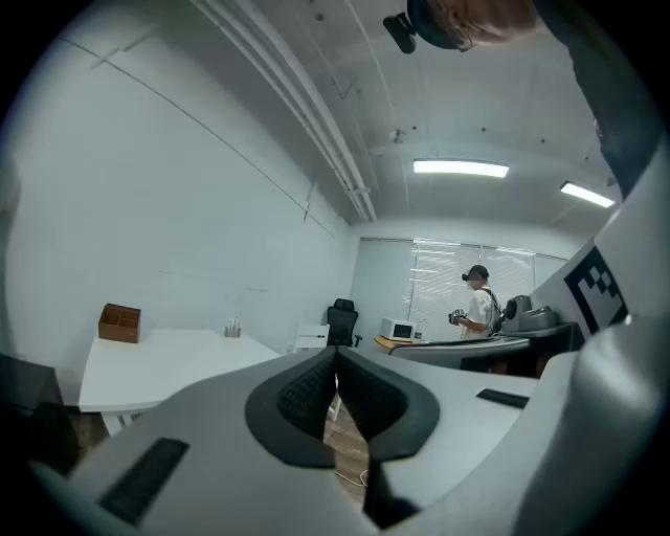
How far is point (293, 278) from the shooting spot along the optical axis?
1905 mm

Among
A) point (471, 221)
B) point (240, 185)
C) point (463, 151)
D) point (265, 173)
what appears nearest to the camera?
point (240, 185)

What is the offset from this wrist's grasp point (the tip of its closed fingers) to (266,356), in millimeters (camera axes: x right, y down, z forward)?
(-395, 443, 676)

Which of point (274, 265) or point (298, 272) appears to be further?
point (298, 272)

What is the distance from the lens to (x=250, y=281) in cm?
137.1

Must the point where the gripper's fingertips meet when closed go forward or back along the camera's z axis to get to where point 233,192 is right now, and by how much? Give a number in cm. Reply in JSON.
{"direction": "forward", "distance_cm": 100.9}

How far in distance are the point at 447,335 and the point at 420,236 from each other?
1743mm

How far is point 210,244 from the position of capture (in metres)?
1.017

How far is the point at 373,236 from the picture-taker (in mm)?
2965

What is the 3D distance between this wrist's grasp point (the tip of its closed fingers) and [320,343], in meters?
1.594

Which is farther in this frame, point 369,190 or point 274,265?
point 369,190

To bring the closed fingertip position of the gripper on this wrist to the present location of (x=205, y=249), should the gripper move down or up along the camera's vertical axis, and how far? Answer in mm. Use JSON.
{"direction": "up", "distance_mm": 195}

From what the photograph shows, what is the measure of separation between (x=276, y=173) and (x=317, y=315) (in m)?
2.043

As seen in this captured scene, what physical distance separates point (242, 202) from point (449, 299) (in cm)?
303.8

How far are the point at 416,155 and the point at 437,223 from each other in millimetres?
1236

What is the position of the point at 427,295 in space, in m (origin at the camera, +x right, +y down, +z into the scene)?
(1.520, 0.445, 2.360)

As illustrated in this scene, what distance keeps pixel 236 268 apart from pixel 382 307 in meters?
2.261

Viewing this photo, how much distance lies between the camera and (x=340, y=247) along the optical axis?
298.5 centimetres

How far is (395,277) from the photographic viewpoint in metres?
2.643

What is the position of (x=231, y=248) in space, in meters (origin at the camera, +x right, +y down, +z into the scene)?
(-0.859, -0.168, 1.178)

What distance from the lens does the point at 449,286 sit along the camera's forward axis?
2.251m

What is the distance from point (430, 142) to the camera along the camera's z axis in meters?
1.760

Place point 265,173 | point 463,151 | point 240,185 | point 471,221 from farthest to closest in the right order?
point 471,221 > point 463,151 > point 265,173 > point 240,185

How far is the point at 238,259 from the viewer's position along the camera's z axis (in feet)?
4.066

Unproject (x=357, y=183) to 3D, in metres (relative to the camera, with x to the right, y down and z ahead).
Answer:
(0.320, -1.211, 2.078)

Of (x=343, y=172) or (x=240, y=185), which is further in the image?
(x=343, y=172)

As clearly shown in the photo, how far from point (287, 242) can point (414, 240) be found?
84.79 inches
